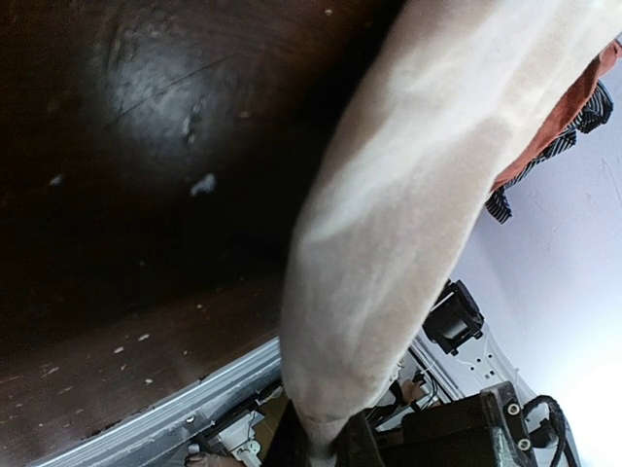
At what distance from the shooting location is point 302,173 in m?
0.069

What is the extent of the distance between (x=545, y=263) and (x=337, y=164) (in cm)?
69.7

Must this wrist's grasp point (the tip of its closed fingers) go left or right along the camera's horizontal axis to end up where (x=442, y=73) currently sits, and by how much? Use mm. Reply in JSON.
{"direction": "right", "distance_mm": 21}

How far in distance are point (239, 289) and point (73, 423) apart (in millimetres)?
88

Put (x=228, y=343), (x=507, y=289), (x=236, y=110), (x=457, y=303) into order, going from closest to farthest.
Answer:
1. (x=236, y=110)
2. (x=228, y=343)
3. (x=457, y=303)
4. (x=507, y=289)

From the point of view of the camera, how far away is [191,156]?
0.043 metres

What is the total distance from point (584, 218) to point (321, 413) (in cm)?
68.3

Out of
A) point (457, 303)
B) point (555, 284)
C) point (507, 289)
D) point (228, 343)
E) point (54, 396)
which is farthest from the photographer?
point (507, 289)

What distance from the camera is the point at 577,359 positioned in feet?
1.849

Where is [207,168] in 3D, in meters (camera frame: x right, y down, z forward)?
(-0.018, -0.012, 0.048)

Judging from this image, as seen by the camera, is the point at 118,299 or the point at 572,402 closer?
the point at 118,299

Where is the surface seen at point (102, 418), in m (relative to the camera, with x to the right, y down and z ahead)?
(-0.094, 0.076, 0.106)

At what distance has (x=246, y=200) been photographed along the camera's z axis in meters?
0.063

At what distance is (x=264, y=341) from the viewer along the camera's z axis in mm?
204

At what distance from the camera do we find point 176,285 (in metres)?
0.069

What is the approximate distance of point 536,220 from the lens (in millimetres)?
563

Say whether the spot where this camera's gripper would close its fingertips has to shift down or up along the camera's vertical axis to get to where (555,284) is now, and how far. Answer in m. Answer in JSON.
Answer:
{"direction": "down", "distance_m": 0.035}

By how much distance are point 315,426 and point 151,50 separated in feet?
0.272

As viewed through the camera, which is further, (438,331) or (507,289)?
(507,289)

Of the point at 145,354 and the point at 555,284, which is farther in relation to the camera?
the point at 555,284

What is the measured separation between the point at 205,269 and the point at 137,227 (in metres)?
0.029

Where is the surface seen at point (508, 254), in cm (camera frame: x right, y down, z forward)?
(39.9, 2.4, 61.6)

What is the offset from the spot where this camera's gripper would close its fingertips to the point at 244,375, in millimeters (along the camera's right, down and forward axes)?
(-67, 61, 168)

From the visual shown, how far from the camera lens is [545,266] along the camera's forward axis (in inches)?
22.55

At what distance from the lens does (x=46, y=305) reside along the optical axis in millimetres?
41

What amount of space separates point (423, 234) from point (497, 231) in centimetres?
65.5

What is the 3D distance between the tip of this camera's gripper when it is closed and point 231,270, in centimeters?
5.2
